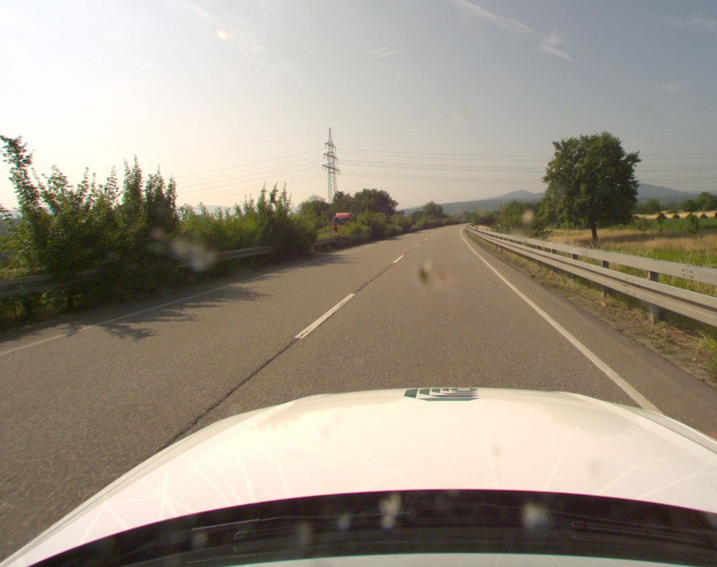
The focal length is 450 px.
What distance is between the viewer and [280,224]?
1968 cm

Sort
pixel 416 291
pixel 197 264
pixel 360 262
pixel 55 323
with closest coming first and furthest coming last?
pixel 55 323
pixel 416 291
pixel 197 264
pixel 360 262

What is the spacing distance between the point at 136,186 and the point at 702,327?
12.7 metres

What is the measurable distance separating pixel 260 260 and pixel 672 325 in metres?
15.5

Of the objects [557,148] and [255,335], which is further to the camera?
[557,148]

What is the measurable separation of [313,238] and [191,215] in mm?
9643

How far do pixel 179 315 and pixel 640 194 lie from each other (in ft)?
220

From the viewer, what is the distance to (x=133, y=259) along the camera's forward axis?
10810mm

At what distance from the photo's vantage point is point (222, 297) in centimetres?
1074

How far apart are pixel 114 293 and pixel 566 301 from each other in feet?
30.9

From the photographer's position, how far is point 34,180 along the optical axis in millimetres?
9859

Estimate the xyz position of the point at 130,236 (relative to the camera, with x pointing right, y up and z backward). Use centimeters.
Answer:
(-471, 107, -1040)

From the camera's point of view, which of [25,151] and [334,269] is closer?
[25,151]

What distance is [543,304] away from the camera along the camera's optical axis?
799 cm

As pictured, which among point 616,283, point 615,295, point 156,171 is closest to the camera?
point 616,283

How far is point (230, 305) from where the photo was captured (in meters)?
9.58

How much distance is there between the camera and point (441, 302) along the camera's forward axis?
28.4 ft

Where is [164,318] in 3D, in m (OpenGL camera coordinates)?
(-3.29, -0.54, -8.66)

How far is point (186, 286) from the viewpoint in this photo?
1366cm

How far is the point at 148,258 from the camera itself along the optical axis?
35.9 ft

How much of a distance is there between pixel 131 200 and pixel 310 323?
6.63m

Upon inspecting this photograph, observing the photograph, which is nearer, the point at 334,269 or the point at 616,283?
the point at 616,283

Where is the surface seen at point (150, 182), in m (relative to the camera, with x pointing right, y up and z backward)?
(-5.00, 2.53, -11.79)
